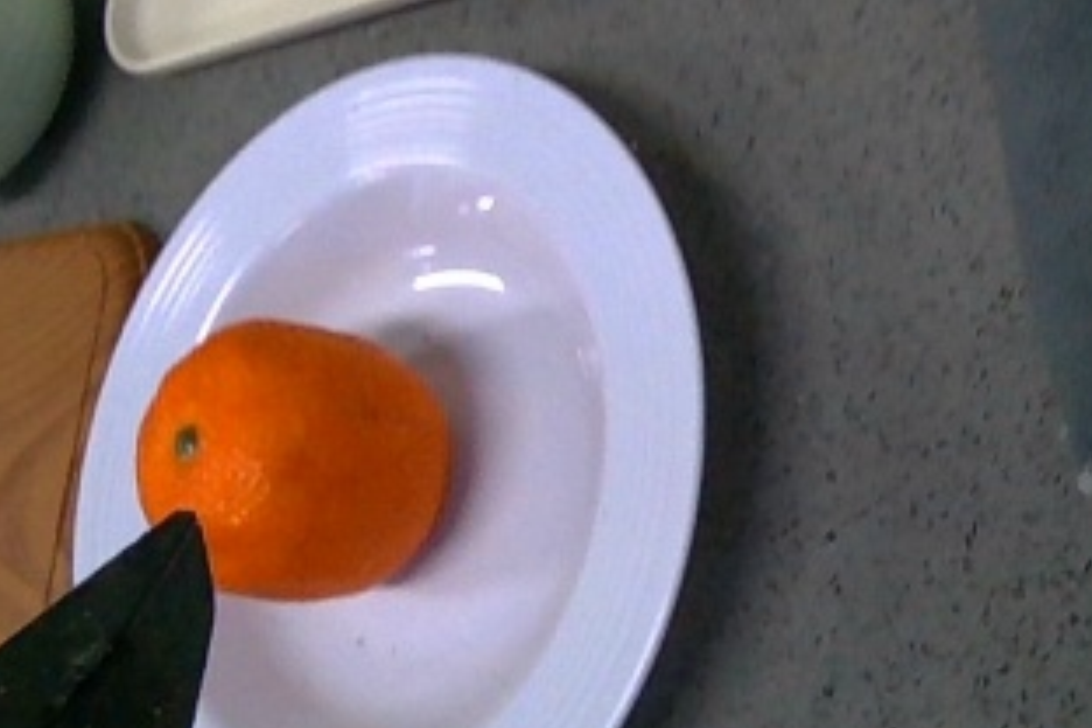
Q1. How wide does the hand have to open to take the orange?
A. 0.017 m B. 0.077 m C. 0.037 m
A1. B

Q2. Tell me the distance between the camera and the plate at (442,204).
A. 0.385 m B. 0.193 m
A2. A

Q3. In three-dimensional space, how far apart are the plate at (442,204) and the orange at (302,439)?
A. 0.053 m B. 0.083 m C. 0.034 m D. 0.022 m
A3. B

